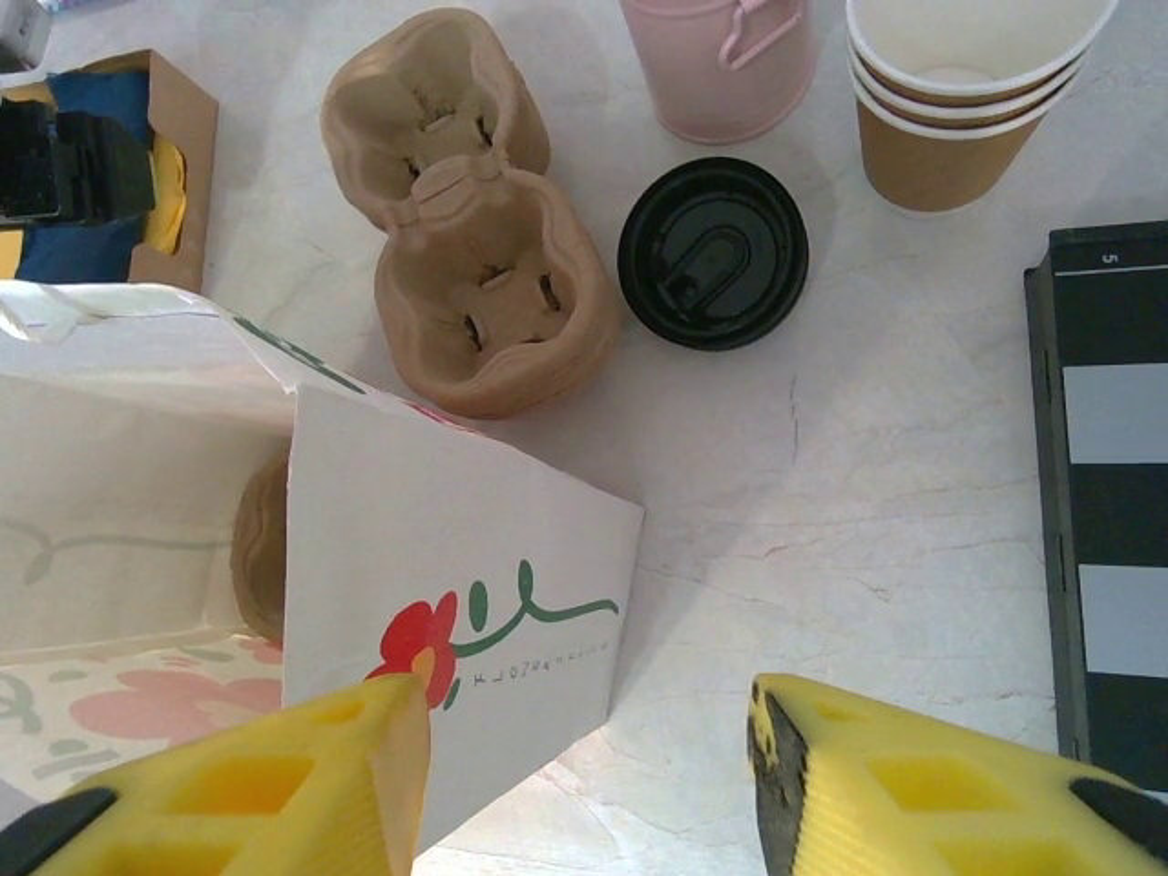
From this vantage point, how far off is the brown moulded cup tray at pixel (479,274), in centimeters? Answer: 37.6
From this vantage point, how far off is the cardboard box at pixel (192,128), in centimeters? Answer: 50.5
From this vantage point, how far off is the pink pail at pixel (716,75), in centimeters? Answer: 34.6
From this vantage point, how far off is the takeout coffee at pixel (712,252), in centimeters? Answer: 35.8
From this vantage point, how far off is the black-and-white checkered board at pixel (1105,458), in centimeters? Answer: 27.8
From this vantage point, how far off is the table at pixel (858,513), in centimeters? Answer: 34.0
